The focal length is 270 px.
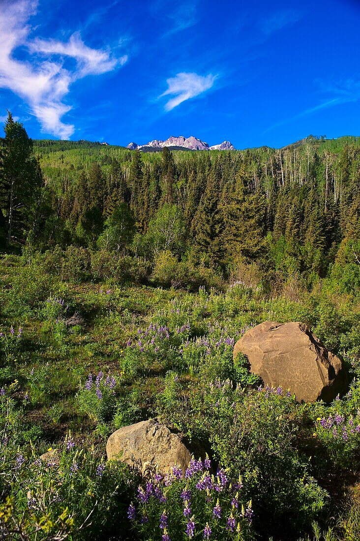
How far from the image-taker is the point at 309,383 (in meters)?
5.29

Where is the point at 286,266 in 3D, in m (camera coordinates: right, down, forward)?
(12.90, -0.50, 33.03)

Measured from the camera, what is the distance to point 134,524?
87.7 inches

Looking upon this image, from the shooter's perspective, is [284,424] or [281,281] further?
[281,281]

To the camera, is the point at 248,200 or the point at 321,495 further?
the point at 248,200

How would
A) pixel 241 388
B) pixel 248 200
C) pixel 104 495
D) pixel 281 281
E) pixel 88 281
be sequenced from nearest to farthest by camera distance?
pixel 104 495 < pixel 241 388 < pixel 88 281 < pixel 281 281 < pixel 248 200

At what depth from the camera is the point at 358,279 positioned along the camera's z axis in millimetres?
21312

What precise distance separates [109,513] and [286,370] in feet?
14.0

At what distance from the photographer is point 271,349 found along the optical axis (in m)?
5.81

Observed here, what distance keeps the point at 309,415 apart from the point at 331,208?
2924 inches

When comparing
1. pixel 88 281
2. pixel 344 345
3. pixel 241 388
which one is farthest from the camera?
pixel 88 281

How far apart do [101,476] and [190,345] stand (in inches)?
172

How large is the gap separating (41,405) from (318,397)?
5.05 meters

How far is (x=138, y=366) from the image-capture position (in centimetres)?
596

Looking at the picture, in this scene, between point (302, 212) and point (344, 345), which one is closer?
point (344, 345)

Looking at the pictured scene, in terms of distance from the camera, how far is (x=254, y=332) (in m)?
6.51

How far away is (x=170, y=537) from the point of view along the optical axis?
6.79 ft

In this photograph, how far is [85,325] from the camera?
8.16 m

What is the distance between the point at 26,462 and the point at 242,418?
2.46m

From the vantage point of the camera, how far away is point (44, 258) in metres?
12.4

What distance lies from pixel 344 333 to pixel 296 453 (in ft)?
17.7

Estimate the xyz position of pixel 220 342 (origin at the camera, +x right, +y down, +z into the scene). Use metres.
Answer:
(1.02, 1.82, 6.97)

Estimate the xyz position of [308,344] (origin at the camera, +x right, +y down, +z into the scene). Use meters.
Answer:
(2.63, 1.52, 5.63)
